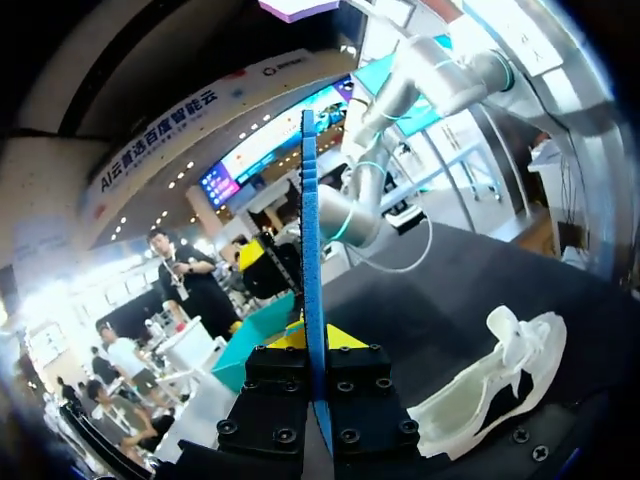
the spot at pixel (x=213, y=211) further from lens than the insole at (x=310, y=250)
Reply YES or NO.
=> YES
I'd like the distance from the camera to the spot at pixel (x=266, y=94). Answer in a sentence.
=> I'd estimate 4.7 m.
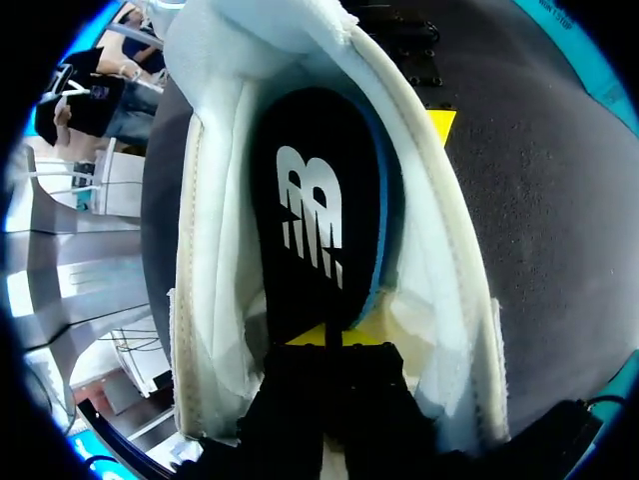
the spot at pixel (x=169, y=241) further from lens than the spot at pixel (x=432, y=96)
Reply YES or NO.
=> YES
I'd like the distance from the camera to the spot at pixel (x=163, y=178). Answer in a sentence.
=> I'd estimate 0.2 m.
